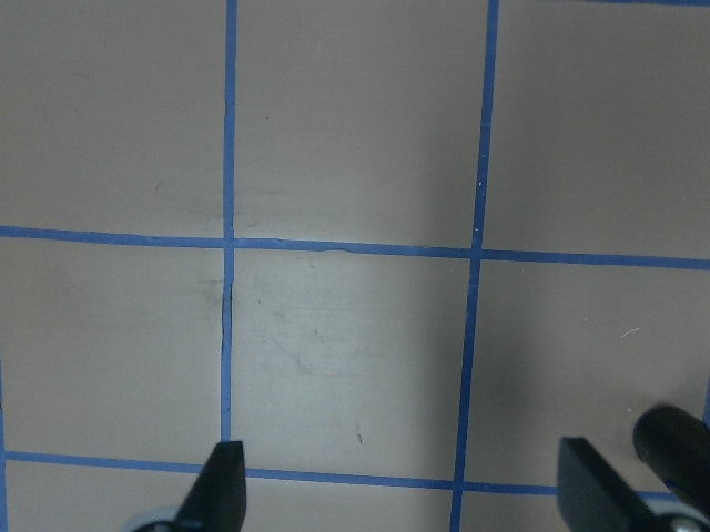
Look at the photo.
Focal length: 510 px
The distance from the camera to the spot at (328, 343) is 0.510 m.
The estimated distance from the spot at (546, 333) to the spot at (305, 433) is 0.261 m.
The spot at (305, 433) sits 0.523 m from the camera.
